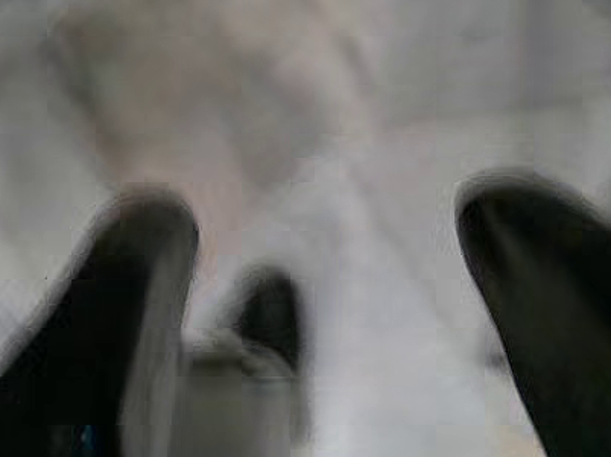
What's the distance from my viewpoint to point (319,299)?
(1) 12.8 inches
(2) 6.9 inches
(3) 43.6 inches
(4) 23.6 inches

4

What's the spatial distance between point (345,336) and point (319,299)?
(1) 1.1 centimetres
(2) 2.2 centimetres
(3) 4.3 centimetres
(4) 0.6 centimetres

3

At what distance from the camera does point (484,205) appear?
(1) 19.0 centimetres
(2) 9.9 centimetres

2

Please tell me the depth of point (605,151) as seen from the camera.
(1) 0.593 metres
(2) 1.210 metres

1

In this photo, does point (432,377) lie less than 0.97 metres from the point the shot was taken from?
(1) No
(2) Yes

2

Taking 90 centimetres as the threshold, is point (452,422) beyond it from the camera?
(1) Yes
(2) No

2

